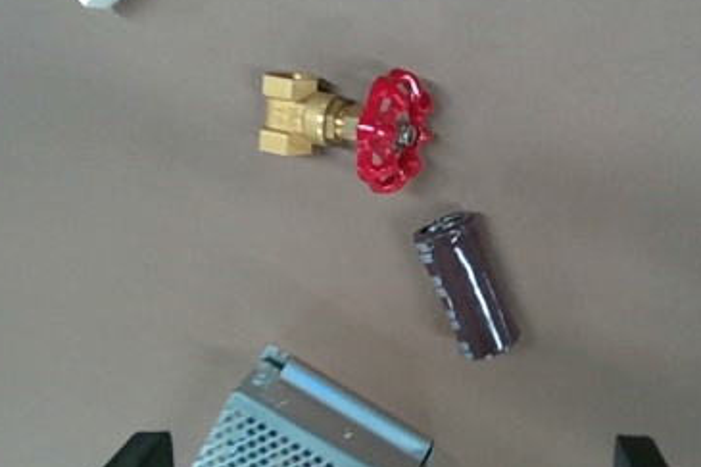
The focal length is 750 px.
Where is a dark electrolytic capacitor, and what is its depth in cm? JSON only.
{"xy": [448, 243], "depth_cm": 32.5}
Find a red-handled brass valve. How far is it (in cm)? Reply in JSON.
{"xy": [308, 118], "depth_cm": 31.8}
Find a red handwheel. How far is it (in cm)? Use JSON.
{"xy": [392, 129], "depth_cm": 30.1}
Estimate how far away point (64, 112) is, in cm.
35.8
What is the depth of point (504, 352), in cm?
36.0
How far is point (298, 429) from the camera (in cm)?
34.4
